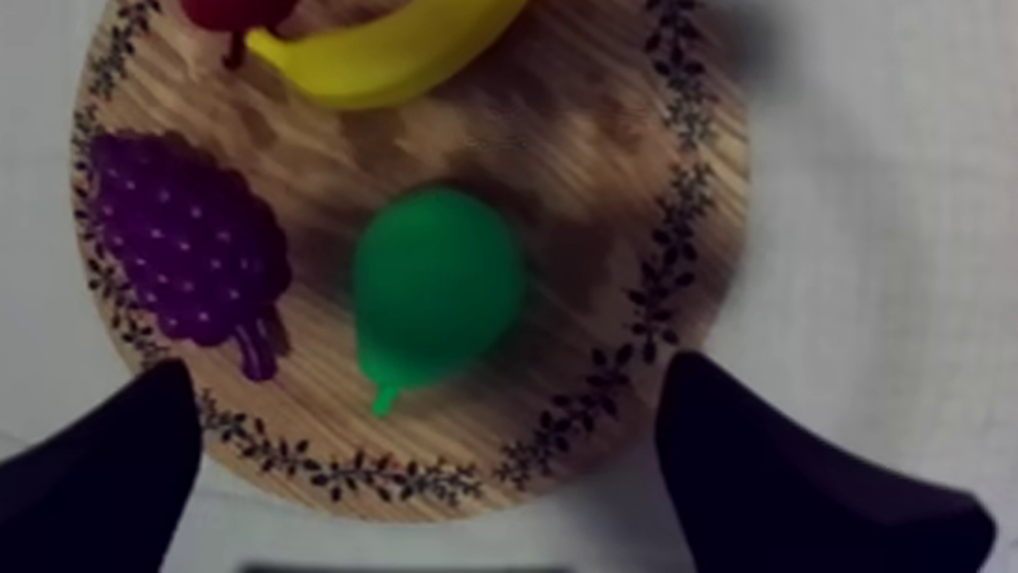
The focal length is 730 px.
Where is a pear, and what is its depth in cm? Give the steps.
Pixel: (438, 284)
Endpoints: (356, 326), (516, 239)
Size in the image = √((516 − 356)² + (326 − 239)²) = 182 px
Real size ≈ 6.4 cm
Distance = focal length × real size / size in the image = 730 × 6.4 / 182 = 25.7 cm
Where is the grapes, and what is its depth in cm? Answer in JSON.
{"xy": [181, 243], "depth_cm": 26.9}
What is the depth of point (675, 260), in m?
0.263
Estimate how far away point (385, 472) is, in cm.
29.7
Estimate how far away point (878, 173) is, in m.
0.251
